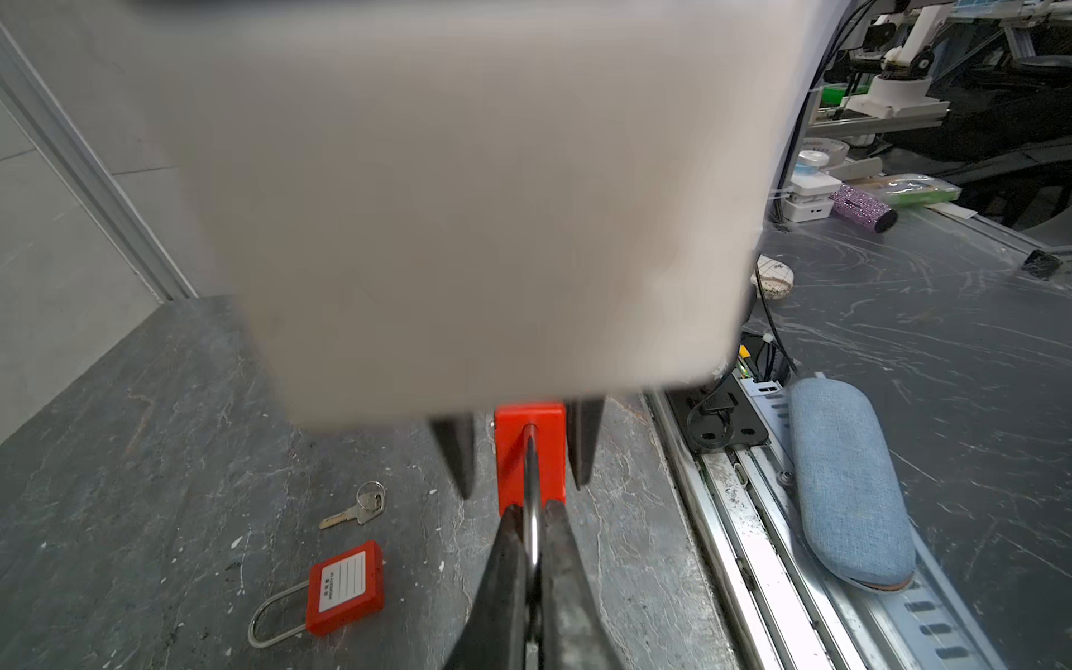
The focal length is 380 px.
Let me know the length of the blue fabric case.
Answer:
15.9 cm
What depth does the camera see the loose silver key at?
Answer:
32.2 cm
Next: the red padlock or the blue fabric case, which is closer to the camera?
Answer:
the red padlock
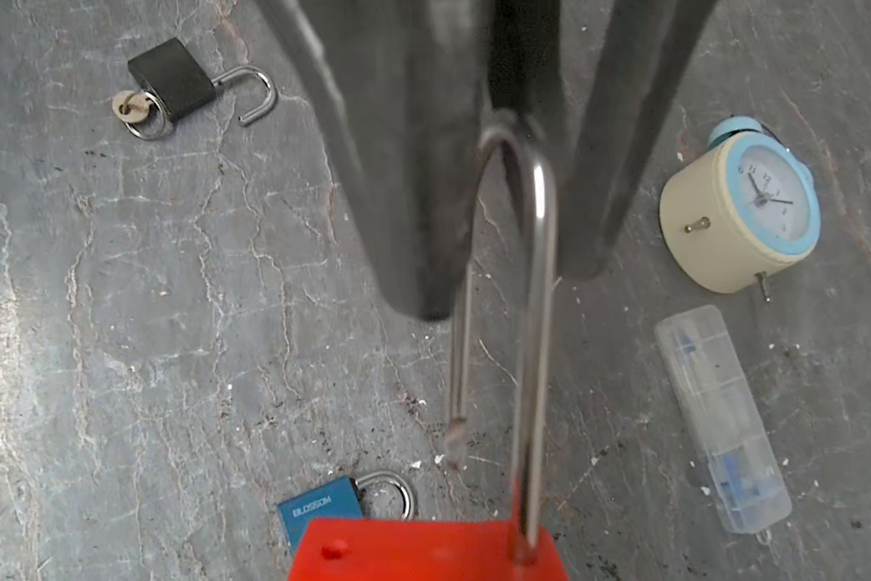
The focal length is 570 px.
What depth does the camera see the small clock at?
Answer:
32.6 cm
